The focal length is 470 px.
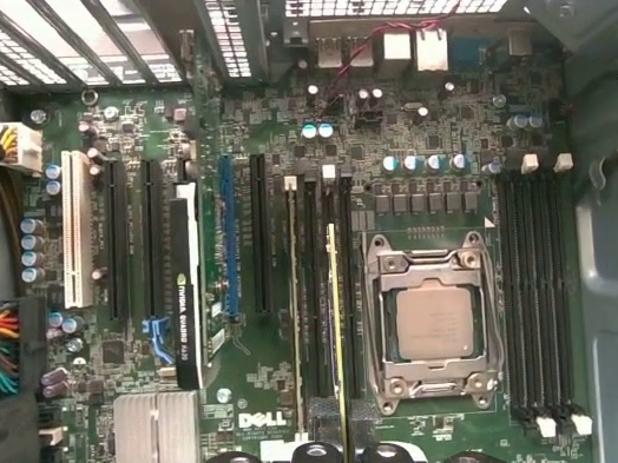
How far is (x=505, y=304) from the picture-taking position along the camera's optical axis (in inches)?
10.68

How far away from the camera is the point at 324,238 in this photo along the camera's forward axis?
26.9 cm

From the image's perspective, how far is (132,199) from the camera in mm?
269

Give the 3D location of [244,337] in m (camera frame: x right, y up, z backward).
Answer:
(-0.037, -0.061, -0.267)

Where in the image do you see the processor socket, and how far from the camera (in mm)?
[433,323], 263 mm

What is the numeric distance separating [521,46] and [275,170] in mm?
153

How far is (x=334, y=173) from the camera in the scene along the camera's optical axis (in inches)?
10.05

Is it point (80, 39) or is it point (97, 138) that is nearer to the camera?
point (80, 39)

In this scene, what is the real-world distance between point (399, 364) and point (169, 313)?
0.435 ft

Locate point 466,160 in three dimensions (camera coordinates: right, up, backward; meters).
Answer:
(0.092, 0.041, -0.272)

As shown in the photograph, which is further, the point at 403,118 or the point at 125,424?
the point at 403,118

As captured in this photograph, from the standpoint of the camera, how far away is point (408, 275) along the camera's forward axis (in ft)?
0.870

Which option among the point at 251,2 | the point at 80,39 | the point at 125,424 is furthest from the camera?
the point at 125,424

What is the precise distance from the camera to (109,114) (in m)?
0.271

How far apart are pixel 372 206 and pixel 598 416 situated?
17.8 cm

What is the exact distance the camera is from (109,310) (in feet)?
0.854

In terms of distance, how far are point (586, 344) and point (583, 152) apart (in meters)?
0.112

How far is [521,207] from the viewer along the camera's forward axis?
273mm
